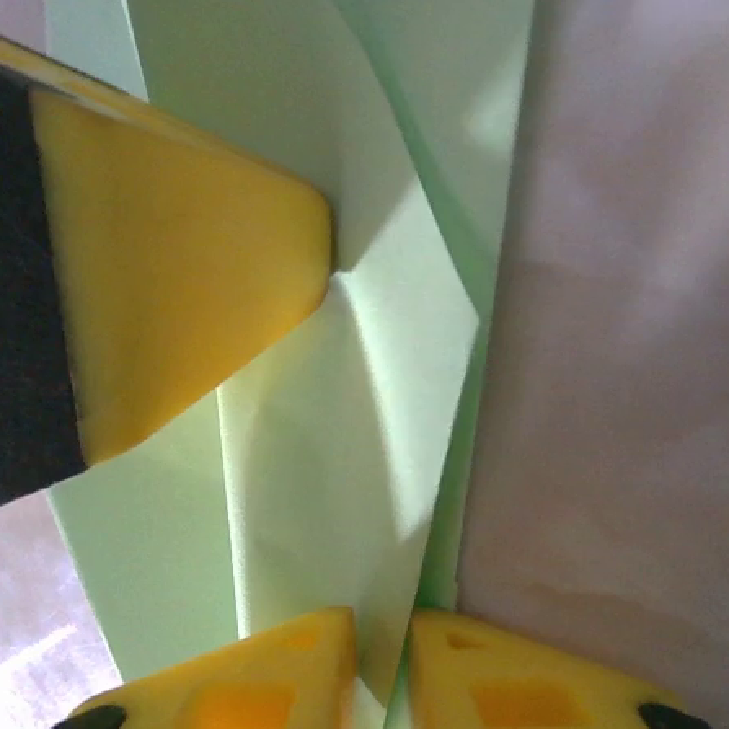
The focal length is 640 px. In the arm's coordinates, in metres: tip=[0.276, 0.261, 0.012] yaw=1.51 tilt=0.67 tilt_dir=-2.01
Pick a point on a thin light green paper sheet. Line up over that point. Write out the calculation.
Thin light green paper sheet: at (387, 100)
Where the gripper would land: (386, 639)
Gap right in the image ≈ 0.001 m
Gap up in the image ≈ 0.073 m
Image right, in the arm's axes = (cos(yaw), sin(yaw)) = (cos(1.51), sin(1.51)) = (0.061, 0.998)
Image up, in the arm's axes = (-sin(yaw), cos(yaw)) = (-0.998, 0.061)
Move = gap right · image right + gap up · image up = 0.001 · (0.061, 0.998) + 0.073 · (-0.998, 0.061) = (-0.073, 0.005) m
New position = tip + move = (0.276, 0.261) + (-0.073, 0.005) = (0.203, 0.266) m
Distance to move = √((-0.073)² + 0.005²) = 0.073 m
Lined up before moving (within 0.02 m)? 0.073 ≥ 0.02, so no
